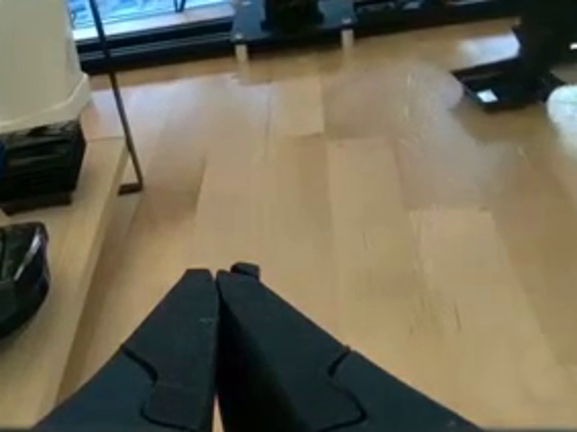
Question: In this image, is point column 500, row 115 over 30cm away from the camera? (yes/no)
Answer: yes

